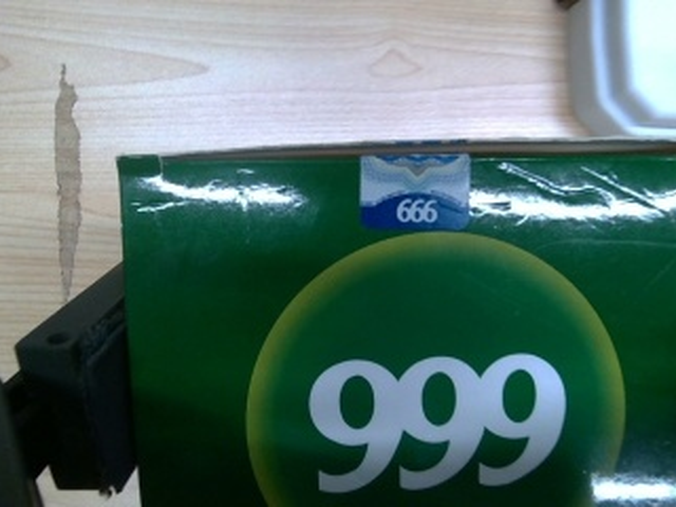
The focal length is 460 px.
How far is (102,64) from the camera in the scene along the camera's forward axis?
0.584 feet

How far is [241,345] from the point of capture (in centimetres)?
6.7

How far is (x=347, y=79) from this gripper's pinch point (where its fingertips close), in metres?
0.105

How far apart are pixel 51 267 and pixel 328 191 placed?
16.3cm

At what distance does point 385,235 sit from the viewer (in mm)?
64

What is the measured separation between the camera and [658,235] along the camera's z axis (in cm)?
6.4

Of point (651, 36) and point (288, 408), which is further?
point (651, 36)

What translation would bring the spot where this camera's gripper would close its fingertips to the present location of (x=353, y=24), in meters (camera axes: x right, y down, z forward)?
(-0.009, -0.099, 0.069)

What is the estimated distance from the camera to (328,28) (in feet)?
0.595

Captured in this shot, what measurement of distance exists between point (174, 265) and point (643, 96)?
0.179m

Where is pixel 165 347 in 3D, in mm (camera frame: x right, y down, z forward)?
(-25, 14, 68)

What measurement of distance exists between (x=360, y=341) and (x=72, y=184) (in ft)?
0.528

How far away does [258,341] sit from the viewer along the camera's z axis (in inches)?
2.63

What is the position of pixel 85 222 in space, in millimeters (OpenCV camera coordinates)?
(-98, -12, 183)

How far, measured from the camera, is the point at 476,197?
6.3 centimetres

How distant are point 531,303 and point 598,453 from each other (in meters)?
0.026

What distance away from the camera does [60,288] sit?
18.5 cm

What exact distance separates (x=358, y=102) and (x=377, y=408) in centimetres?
14.4

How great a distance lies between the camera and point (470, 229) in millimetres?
64

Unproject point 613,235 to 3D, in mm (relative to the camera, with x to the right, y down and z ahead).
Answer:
(40, -3, 64)

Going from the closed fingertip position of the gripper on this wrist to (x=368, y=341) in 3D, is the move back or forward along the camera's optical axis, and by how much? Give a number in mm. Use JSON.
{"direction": "back", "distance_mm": 47}

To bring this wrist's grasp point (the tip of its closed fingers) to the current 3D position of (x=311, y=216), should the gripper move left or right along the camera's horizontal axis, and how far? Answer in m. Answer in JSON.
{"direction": "left", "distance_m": 0.019}

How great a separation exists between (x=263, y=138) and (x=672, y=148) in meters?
0.147

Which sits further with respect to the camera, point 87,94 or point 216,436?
point 87,94

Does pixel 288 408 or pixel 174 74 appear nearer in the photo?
pixel 288 408
